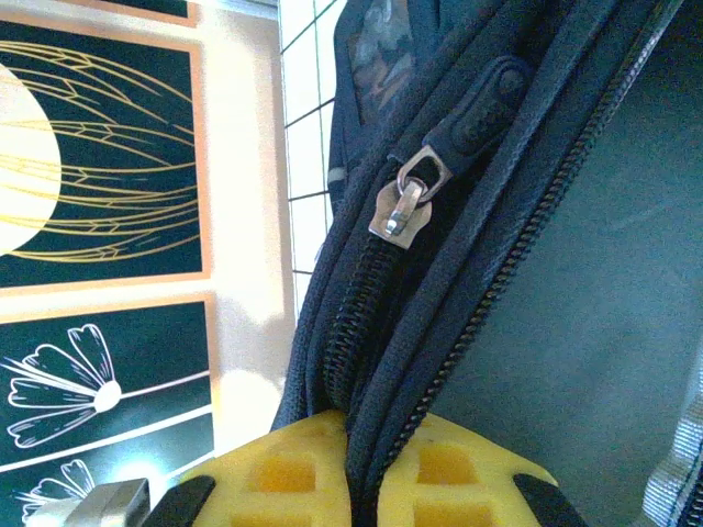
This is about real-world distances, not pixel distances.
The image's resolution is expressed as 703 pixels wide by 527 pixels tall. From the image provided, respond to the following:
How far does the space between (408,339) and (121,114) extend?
61.6 cm

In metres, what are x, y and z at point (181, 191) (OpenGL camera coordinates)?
(-0.236, 0.107, -0.603)

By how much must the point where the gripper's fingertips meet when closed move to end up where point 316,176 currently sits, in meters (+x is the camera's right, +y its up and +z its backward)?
(-0.044, 0.147, -0.437)

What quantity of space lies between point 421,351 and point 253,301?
2.035 feet

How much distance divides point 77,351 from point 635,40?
644 mm

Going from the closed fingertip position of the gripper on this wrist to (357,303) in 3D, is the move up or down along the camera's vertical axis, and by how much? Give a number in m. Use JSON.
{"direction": "up", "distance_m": 0.028}

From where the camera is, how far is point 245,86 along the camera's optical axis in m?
0.635

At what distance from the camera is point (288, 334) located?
0.699 meters

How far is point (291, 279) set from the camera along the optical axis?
0.655 meters

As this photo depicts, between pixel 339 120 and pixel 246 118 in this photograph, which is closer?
pixel 339 120

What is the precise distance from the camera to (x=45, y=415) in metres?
0.539

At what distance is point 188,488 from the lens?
2.37 inches

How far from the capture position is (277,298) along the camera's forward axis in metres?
0.684

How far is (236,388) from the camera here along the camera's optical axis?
0.664 meters

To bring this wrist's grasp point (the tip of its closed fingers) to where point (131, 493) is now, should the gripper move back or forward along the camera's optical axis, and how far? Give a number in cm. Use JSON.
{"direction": "forward", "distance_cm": 9.6}

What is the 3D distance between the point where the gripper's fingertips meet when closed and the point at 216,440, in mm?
640

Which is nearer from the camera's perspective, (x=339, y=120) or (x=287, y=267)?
(x=339, y=120)

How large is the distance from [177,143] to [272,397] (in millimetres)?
409

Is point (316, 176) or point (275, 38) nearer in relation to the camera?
point (316, 176)

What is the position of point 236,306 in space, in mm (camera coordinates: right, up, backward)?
(-172, -58, -654)

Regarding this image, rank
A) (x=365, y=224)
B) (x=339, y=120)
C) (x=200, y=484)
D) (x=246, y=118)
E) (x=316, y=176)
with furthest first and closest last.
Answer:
(x=246, y=118), (x=316, y=176), (x=339, y=120), (x=365, y=224), (x=200, y=484)

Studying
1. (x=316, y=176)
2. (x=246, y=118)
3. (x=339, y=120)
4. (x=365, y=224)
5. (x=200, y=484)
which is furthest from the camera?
(x=246, y=118)

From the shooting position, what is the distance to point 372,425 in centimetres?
6.8

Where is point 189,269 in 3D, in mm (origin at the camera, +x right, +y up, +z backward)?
(-230, -2, -616)

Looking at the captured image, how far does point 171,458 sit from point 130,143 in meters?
0.445

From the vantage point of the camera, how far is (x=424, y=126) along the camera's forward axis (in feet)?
0.266
